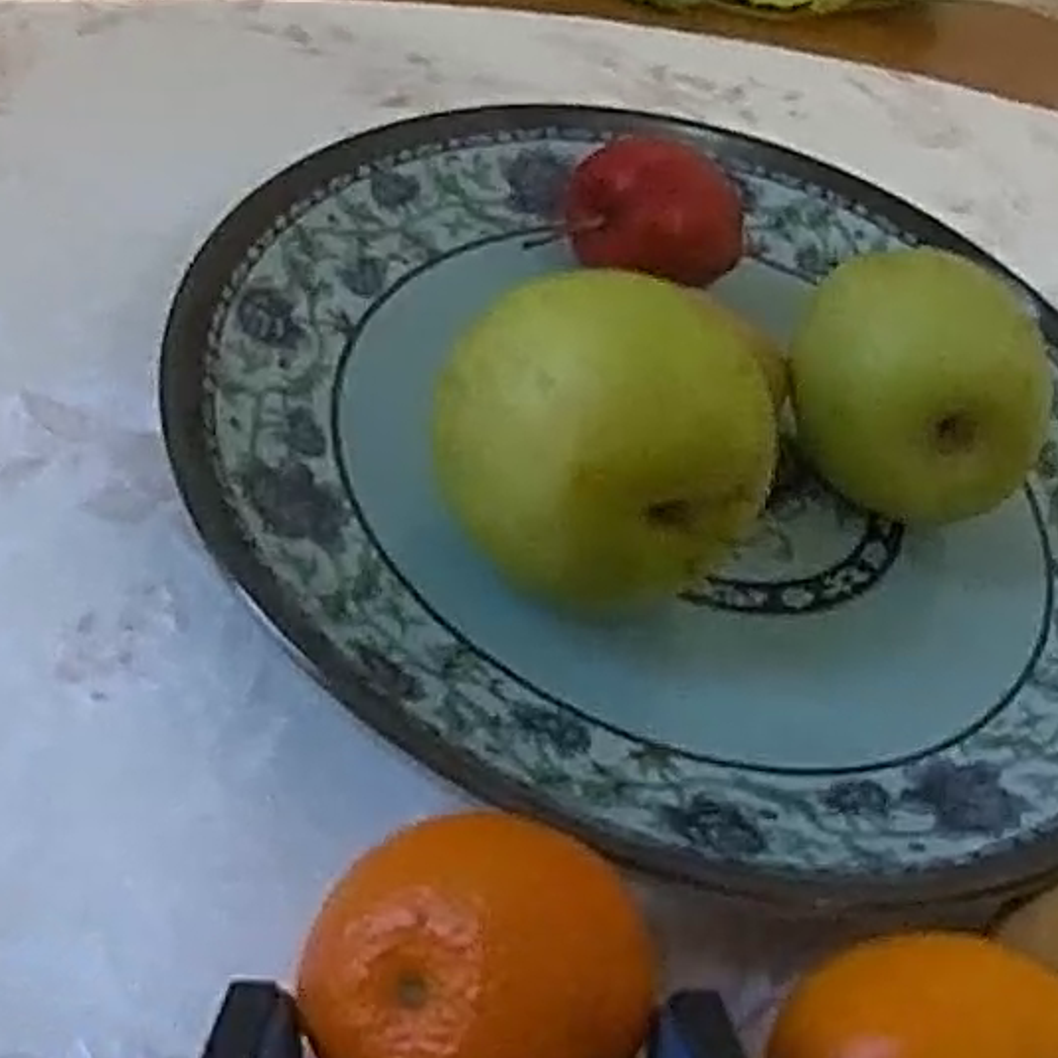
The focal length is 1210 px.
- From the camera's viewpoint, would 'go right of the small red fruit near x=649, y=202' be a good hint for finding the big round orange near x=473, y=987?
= no
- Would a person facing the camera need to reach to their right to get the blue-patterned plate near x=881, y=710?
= no
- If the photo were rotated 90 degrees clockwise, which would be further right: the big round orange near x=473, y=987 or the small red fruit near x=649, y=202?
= the small red fruit
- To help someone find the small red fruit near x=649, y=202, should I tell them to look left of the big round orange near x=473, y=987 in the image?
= no
